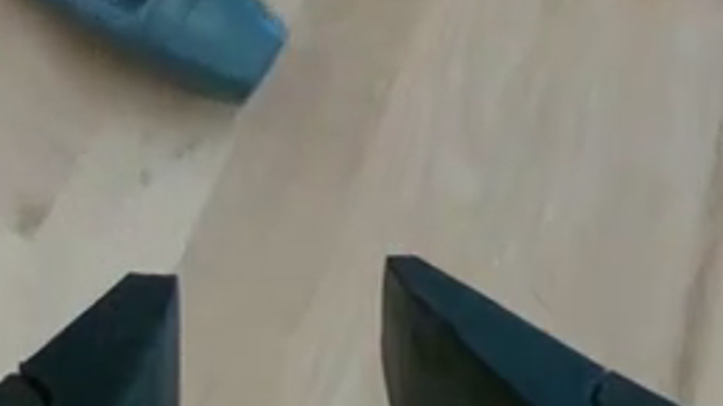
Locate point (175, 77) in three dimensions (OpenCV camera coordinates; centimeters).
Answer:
(-6.3, -4.3, 30.2)

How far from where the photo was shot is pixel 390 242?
343 millimetres

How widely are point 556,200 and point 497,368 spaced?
0.305 m

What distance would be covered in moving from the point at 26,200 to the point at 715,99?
0.981ft

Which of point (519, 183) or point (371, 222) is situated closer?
point (371, 222)

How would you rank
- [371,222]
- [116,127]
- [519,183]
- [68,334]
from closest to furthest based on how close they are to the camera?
[68,334], [116,127], [371,222], [519,183]

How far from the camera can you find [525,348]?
84mm

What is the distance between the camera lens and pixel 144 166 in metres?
0.312

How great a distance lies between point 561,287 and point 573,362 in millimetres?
290

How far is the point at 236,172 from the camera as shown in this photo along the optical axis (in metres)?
0.326

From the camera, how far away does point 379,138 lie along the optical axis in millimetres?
354

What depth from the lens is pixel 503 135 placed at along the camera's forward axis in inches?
14.83

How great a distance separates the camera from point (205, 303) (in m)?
0.308

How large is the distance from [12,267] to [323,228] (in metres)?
0.111

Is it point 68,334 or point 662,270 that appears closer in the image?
point 68,334

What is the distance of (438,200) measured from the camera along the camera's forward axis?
0.356 meters

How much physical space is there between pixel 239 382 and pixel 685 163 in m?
0.216

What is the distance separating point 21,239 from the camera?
288 millimetres

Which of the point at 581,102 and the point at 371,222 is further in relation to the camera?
the point at 581,102

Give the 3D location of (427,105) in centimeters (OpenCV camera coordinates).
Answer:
(2.4, -3.9, 36.7)

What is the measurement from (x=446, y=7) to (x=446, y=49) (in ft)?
0.065

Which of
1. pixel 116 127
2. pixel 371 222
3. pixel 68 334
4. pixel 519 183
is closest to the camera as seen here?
pixel 68 334

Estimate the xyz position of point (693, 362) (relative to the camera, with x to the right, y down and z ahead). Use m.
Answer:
(0.123, 0.060, 0.380)
